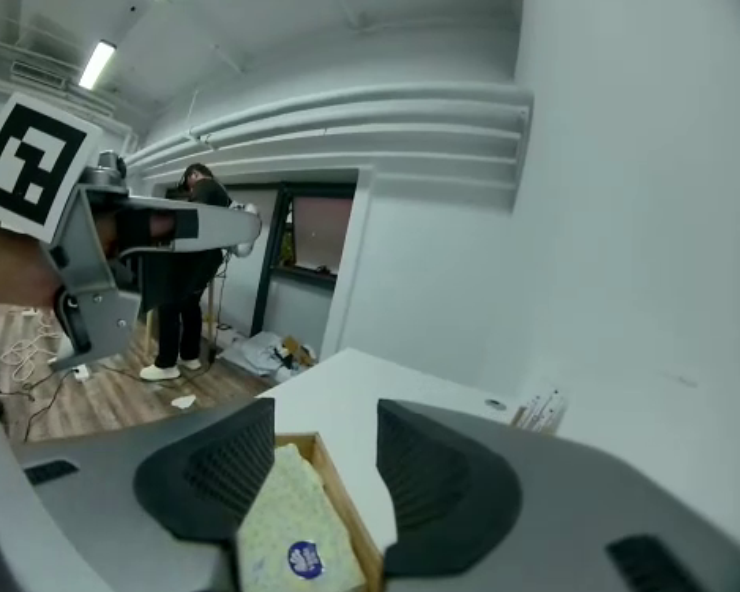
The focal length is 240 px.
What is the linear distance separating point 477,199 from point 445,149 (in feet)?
1.231

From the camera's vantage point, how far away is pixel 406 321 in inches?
58.16

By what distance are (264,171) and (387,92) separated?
4.051 ft

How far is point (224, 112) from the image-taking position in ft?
5.425

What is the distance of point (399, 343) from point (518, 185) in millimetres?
1134

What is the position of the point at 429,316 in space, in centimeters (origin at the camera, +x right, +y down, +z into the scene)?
(35.9, 12.3, 143.4)

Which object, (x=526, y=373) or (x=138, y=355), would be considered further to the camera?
(x=138, y=355)

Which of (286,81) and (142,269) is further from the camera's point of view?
(286,81)

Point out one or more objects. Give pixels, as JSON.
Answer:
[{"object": "tissue pack", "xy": [294, 545]}]

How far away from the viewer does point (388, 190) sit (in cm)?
145.7

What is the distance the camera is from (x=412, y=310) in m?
1.462

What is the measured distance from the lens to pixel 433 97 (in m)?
0.931

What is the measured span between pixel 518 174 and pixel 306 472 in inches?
60.32

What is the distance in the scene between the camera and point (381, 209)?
1.482 metres

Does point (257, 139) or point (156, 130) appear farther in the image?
point (156, 130)

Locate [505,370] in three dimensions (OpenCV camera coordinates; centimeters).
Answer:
(52.5, 28.2, 86.6)

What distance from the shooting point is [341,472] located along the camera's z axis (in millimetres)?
296

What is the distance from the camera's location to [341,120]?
3.996ft
